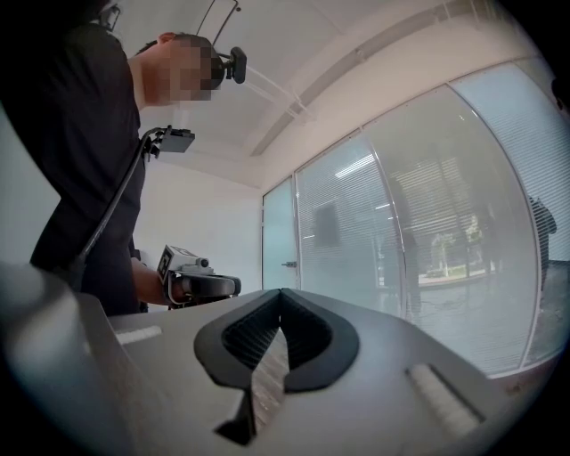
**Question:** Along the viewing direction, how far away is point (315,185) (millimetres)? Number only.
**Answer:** 1540

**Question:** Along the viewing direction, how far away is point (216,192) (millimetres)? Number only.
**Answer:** 2092

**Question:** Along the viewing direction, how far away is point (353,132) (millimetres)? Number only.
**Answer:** 1181

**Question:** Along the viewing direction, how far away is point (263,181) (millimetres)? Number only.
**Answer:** 2585

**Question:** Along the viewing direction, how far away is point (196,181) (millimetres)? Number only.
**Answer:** 1945

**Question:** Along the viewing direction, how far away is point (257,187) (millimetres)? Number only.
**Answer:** 2564

